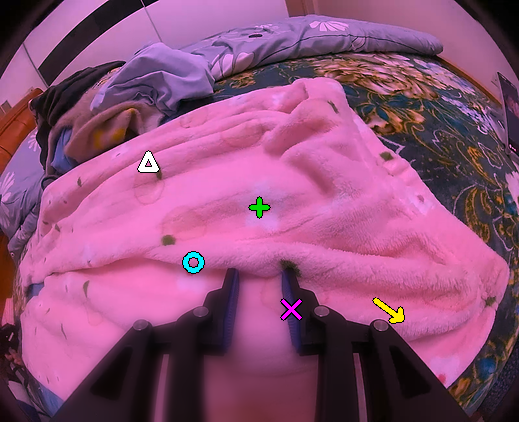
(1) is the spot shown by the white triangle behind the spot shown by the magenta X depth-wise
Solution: Yes
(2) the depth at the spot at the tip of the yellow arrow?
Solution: Approx. 3.0 inches
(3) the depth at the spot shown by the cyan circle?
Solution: Approx. 4.7 inches
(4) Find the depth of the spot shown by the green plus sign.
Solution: Approx. 5.2 inches
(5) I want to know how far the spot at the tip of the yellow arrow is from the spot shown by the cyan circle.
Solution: Approx. 5.0 inches
